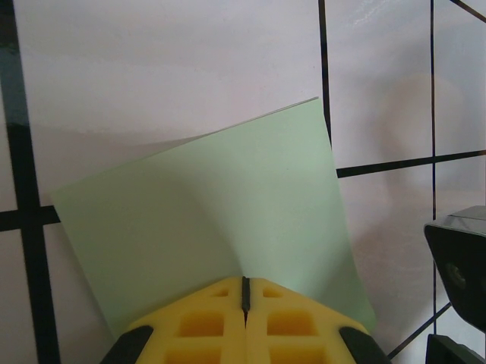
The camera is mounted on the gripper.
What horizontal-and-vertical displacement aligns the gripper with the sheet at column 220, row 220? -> 0.008 metres to the left, then 0.022 metres up
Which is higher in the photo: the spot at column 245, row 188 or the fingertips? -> the spot at column 245, row 188
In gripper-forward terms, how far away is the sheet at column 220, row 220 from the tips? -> 0.008 metres
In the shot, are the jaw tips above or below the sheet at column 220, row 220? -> below
